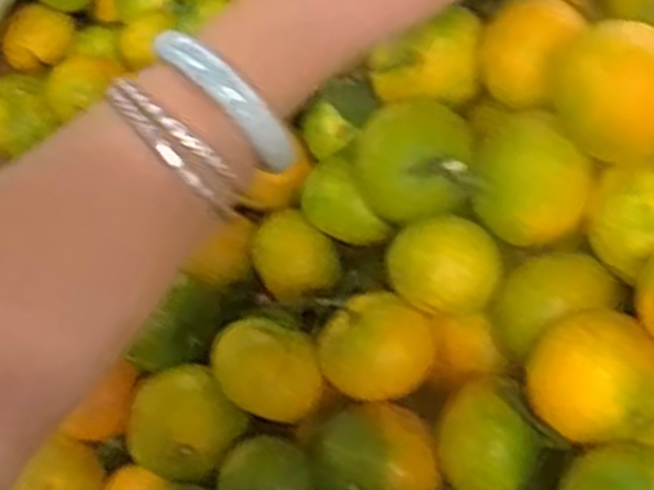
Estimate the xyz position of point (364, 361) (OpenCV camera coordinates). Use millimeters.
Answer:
(16, 51, 427)

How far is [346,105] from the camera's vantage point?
19.66 inches

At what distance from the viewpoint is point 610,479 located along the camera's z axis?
14.00 inches

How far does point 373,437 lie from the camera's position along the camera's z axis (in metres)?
0.419

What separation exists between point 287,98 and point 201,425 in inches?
6.83

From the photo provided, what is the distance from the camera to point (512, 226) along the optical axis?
1.379 ft

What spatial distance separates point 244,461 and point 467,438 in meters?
0.111

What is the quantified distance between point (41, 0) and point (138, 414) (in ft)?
1.043

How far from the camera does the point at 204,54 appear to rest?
35.5 centimetres

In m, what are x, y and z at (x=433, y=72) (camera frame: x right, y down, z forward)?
(0.048, -0.078, 0.450)

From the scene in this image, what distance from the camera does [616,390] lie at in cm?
36.8

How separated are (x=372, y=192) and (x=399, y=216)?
1.7 cm

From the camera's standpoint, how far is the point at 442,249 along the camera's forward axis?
41.9 centimetres

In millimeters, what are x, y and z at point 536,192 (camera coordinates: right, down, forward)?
(88, -22, 414)

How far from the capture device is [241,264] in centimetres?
51.7

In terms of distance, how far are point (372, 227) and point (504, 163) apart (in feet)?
0.266

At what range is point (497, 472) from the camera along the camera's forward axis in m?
0.397
